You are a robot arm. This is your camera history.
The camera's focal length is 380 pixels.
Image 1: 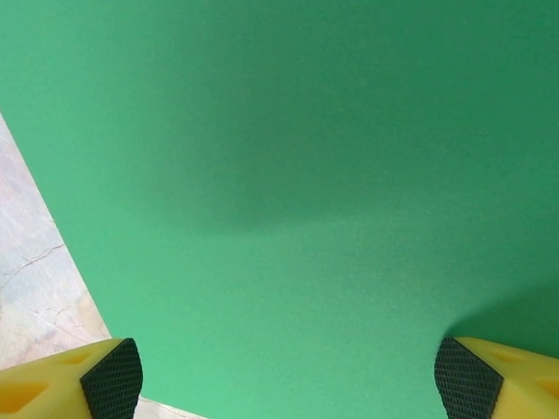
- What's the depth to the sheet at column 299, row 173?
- 4 inches
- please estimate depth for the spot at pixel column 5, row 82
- 5 inches
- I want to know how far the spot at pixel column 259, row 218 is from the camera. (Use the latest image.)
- 4 inches
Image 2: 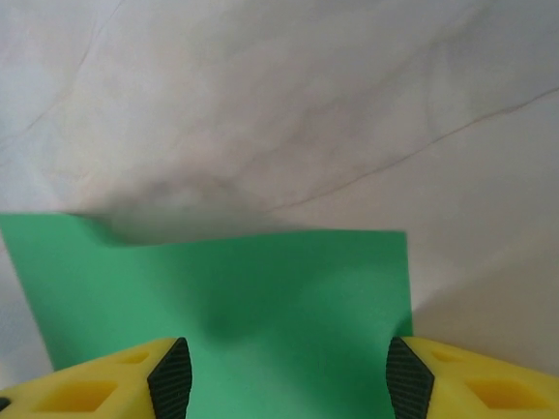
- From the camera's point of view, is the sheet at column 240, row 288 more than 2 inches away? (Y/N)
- Y
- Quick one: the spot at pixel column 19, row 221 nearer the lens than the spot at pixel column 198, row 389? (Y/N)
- N
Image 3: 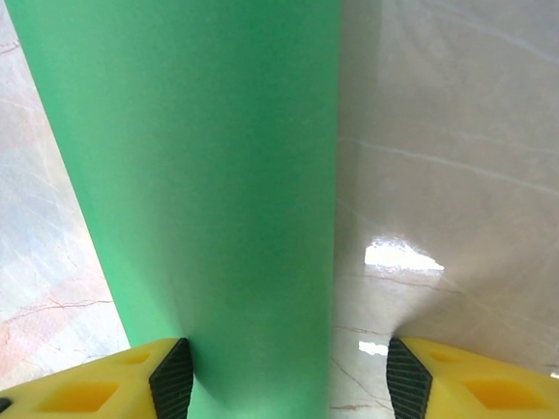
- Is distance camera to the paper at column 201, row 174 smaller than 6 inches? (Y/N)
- Y
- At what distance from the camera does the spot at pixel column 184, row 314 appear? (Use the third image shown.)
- 4 inches
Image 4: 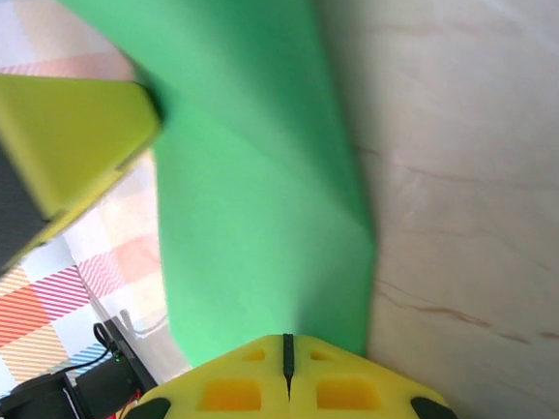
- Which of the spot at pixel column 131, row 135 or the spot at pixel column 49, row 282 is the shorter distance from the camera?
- the spot at pixel column 131, row 135
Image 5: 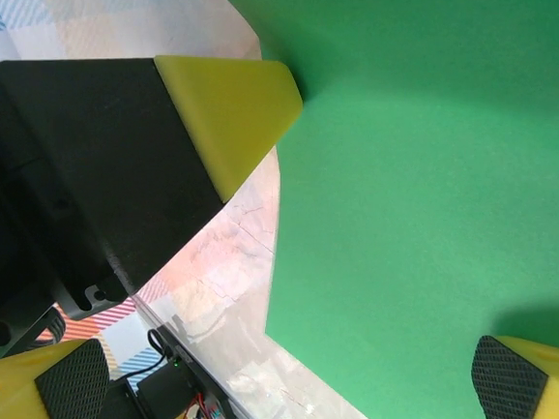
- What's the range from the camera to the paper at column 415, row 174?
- 4 inches
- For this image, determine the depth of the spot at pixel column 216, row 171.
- 3 inches
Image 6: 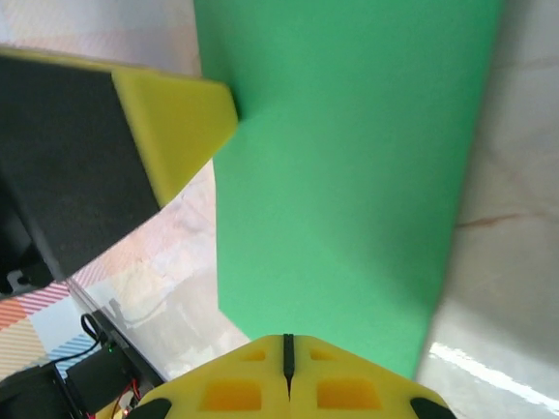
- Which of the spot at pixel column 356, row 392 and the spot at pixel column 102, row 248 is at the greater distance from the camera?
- the spot at pixel column 102, row 248
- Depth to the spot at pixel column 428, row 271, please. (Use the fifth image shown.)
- 4 inches
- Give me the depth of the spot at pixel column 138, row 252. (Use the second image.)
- 5 inches
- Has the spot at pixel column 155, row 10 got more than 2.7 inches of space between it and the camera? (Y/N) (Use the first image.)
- Y
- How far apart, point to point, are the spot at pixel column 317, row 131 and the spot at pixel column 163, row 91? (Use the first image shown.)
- 2 inches
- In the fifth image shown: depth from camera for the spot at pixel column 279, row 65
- 4 inches
